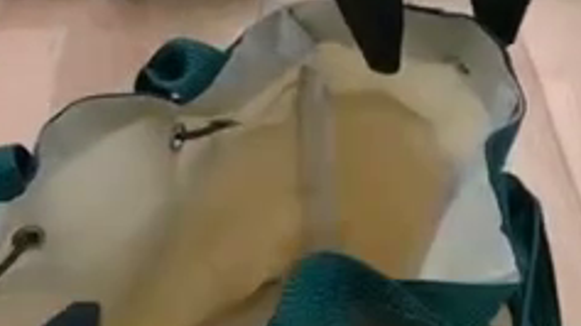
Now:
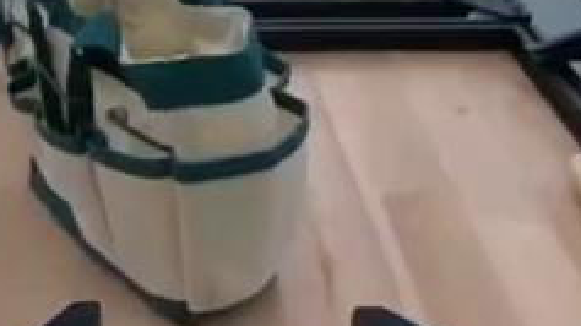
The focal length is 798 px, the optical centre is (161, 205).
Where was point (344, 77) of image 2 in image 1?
[548, 7]
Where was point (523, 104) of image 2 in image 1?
out of view
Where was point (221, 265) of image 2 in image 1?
out of view
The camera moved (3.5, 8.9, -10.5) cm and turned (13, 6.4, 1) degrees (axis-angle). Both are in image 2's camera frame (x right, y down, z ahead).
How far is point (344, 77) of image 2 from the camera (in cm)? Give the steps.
Match in image 1: (548, 7)
Lens distortion: small
Without the rotation = (548, 7) rotated by (-13, -6.4, -1) degrees = (432, 191)
Shift in y = 191 - 77 = 114 px
Pixels from centre = 191 - 205 = -14 px
Depth = (focal length * move down - pixels from centre * move ahead) / shift = (798 * 8.9 - (-14) * (-10.5)) / 114 = (7102.2 - 147) / 114 = 6955.2 / 114 = 61.0 cm
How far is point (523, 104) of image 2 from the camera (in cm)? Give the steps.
Match in image 1: out of view, so can't triangulate
Estimated depth ~ 57.2 cm
